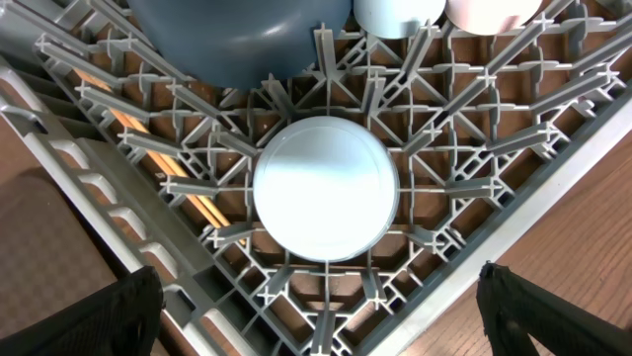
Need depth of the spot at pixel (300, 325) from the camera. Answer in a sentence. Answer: From the look of it, the spot at pixel (300, 325) is 298 mm from the camera.
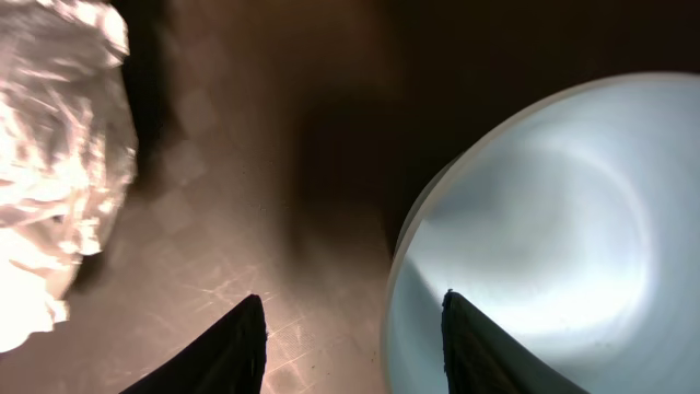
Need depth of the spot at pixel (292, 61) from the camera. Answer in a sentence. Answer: From the look of it, the spot at pixel (292, 61) is 120 mm from the camera.
